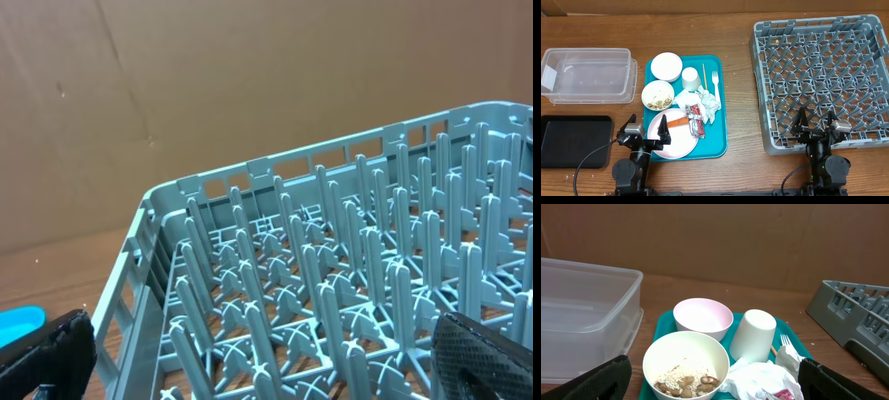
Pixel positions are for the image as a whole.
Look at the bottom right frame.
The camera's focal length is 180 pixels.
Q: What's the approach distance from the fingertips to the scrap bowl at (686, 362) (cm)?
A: 14.1
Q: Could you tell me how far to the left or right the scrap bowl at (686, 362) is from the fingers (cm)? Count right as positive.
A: -4.7
